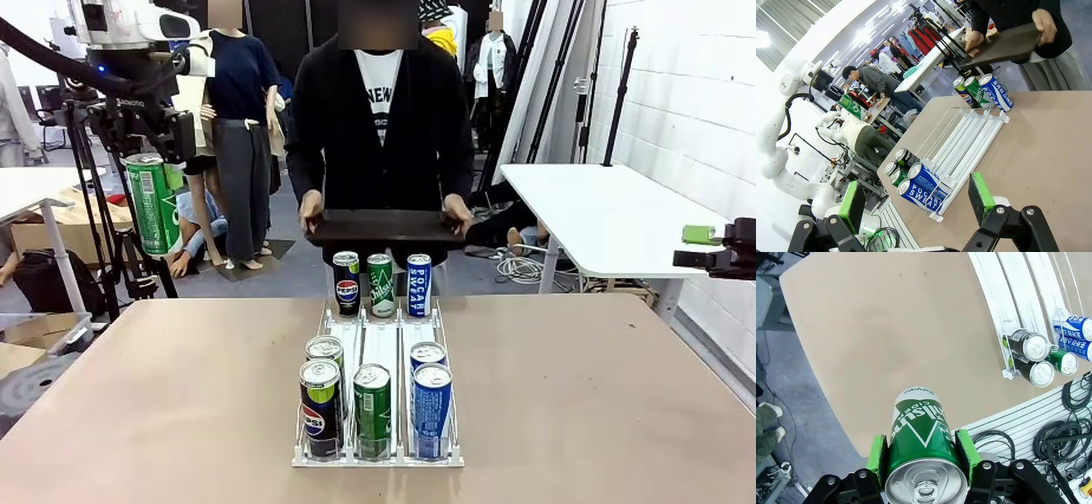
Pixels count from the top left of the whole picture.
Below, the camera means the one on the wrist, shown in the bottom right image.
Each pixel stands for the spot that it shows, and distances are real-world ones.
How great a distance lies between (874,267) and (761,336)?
152.4cm

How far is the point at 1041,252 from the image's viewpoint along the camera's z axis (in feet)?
1.424

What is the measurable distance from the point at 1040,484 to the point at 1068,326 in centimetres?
46.3

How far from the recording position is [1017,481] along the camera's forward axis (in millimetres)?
102

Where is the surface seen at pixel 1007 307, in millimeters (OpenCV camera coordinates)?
(202, -172, 480)

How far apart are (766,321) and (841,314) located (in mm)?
811

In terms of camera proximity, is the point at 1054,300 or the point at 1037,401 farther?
the point at 1037,401

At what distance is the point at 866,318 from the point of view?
1.640 feet

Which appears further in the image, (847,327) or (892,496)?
(847,327)

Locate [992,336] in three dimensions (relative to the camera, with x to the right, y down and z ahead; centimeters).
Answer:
(16.8, -10.2, 50.9)

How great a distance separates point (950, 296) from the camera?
0.483m

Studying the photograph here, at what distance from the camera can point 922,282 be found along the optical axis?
0.474m

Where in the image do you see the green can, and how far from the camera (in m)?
(919, 437), 0.141 m

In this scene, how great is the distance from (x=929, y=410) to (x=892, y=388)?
0.381 meters

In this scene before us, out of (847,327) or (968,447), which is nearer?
(968,447)

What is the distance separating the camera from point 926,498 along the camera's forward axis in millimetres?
122

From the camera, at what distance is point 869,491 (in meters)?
0.098

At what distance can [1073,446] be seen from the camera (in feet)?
2.457
